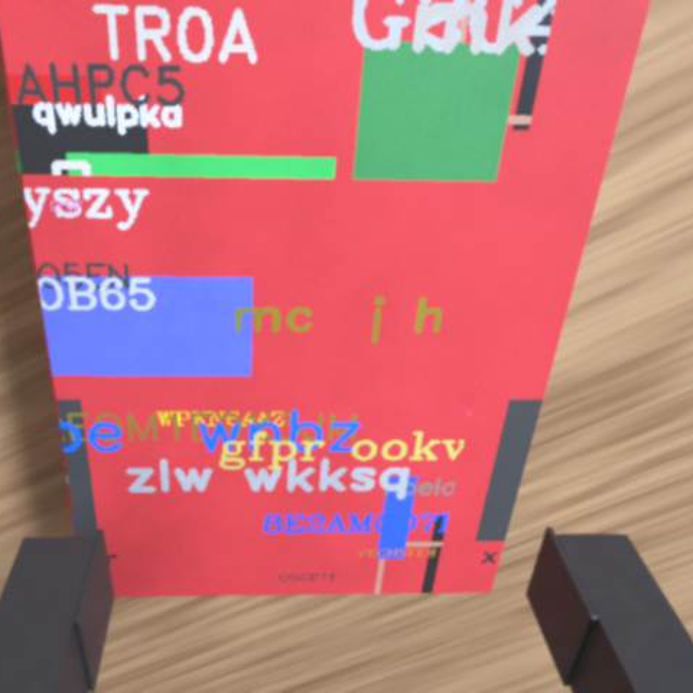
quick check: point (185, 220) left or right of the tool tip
left
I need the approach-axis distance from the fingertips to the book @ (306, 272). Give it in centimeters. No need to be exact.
approx. 8 cm
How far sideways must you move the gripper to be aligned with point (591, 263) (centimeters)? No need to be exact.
8 cm to the right
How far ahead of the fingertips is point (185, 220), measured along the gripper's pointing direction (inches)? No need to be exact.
approx. 3 in
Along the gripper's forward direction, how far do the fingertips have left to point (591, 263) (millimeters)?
approx. 103 mm
